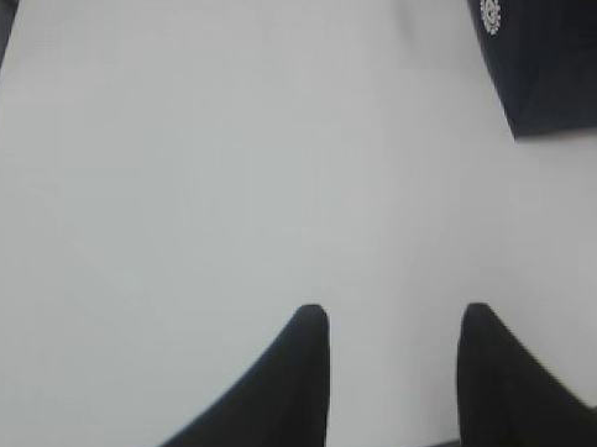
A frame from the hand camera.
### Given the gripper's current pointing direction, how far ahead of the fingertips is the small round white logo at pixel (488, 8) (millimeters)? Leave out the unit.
243

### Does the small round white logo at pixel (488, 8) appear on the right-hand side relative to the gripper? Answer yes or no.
Yes.

